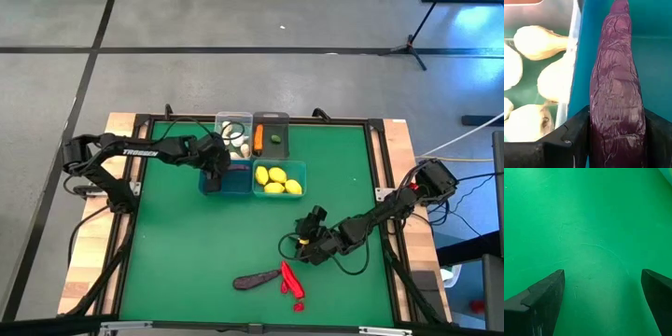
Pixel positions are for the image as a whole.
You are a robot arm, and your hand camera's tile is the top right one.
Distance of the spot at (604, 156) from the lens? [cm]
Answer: 7.3 cm
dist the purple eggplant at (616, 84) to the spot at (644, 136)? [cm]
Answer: 3.0 cm
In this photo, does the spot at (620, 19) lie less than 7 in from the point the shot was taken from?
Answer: Yep
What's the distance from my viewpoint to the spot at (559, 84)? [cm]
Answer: 14.1 cm
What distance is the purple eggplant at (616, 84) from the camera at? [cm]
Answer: 8.0 cm
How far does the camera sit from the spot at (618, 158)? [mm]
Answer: 71 mm
